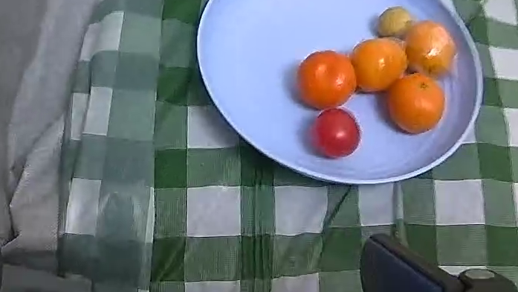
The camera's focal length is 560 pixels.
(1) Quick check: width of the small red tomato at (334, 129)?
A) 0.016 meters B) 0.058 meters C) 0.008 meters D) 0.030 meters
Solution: D
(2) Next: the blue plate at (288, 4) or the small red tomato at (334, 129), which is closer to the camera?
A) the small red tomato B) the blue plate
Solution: A
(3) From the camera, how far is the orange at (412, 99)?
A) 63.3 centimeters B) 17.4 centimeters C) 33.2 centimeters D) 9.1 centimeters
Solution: C
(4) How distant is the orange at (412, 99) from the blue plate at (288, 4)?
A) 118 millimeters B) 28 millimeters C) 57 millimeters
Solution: A
